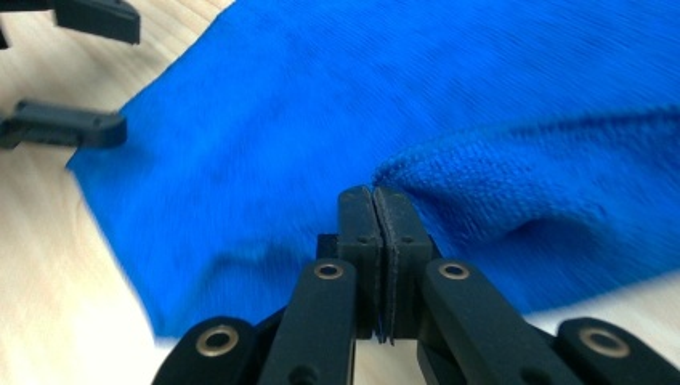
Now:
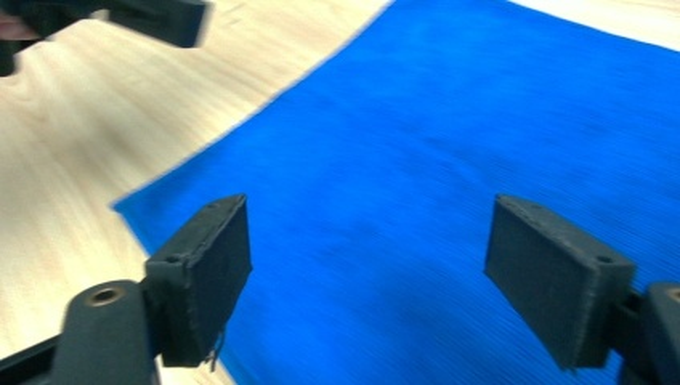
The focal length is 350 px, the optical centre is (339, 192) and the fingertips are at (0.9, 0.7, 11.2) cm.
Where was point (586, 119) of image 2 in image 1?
[582, 31]
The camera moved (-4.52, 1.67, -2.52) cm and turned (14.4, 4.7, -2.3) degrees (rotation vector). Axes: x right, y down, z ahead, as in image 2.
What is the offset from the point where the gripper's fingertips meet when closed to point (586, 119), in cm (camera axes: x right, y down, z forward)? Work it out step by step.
Match in image 1: (582, 31)
Lens distortion: small
Corrected for the turn = (582, 31) rotated by (-14.4, -4.7, 2.3) degrees = (530, 141)
Shift in x = 530 - 586 = -56 px
Pixels from centre = 530 - 339 = 191 px
Depth = (focal length * move right - pixels from centre * move ahead) / shift = (350 * (-4.52) - 191 * (-2.52)) / (-56) = (-1582 - (-481.32)) / (-56) = -1100.68 / (-56) = 19.7 cm
Right of the camera ≈ 14.1 cm
Down from the camera ≈ -4.1 cm
From the fingertips = (right, down, depth) - fingertips = (14.1, -4.1, 19.7) - (0.9, 0.7, 11.2) = (13.2, -4.8, 8.5) cm
Between the fingers? no
